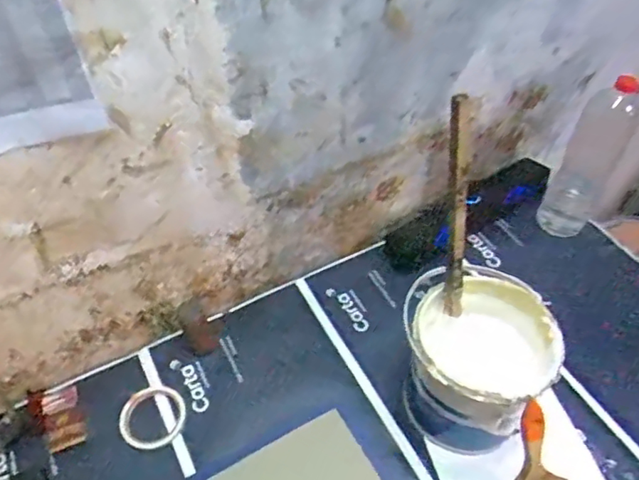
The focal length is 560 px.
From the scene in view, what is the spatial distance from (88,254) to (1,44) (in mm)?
316

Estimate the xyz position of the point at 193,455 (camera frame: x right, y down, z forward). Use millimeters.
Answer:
(-187, 319, 836)

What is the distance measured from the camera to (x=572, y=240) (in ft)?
3.763

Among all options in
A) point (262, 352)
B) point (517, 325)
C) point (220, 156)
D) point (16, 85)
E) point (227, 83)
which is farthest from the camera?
point (262, 352)

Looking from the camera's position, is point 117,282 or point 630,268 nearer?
point 117,282

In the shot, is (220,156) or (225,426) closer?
(220,156)

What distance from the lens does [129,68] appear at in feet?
2.029

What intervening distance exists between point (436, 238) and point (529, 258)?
0.211 m

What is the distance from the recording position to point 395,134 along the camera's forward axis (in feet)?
3.102

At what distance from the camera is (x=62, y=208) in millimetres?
698

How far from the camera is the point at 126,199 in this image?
2.436 ft

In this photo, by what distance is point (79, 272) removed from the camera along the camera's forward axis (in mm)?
785

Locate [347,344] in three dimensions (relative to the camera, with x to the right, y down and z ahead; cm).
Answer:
(4.8, 17.9, 97.0)

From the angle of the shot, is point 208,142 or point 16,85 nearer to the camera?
point 16,85

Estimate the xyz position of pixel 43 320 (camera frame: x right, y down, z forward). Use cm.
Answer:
(-39.7, 11.5, 81.0)

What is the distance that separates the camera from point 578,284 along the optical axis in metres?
1.124

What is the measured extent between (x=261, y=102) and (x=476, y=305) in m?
0.437

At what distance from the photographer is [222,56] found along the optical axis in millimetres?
670

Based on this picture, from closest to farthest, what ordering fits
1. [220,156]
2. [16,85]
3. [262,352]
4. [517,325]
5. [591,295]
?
1. [16,85]
2. [220,156]
3. [517,325]
4. [262,352]
5. [591,295]

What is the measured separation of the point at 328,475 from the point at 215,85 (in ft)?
1.654

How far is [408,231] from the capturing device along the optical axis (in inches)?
43.06

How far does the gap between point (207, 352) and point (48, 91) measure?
0.503 meters

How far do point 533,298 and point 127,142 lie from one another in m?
0.573
